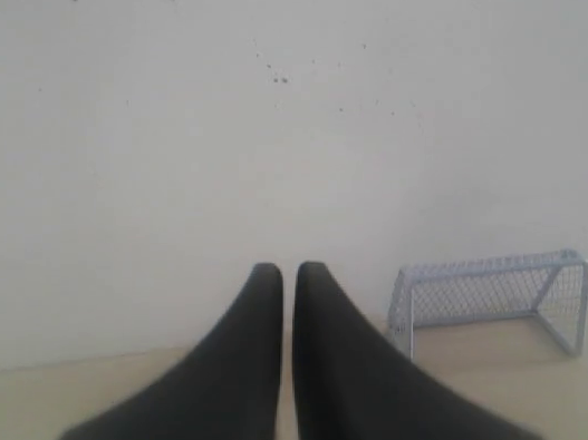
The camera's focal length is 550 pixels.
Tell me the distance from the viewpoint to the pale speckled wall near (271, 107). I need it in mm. 590 millimeters
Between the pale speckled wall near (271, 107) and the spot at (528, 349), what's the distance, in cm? 40.6 centimeters
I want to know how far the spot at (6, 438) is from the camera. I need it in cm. 58.7 centimeters
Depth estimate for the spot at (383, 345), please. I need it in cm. 8.4 centimeters
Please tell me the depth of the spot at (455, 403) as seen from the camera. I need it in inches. 2.6 inches
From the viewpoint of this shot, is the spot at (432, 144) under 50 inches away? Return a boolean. True
